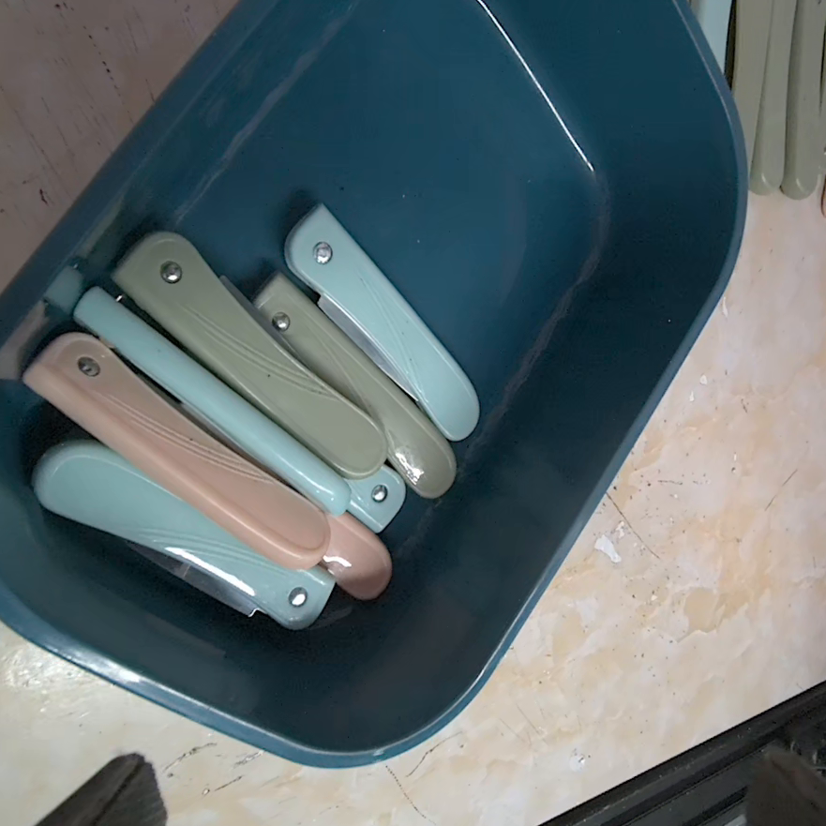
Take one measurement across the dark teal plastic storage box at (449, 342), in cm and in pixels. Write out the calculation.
Actual size ≈ 17.1 cm
Opposite edges: (123, 141), (627, 452)
Size in pixels = √((627 − 123)² + (452 − 141)²) = 592 px
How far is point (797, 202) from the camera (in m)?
0.335
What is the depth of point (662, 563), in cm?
33.7
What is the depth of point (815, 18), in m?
0.308
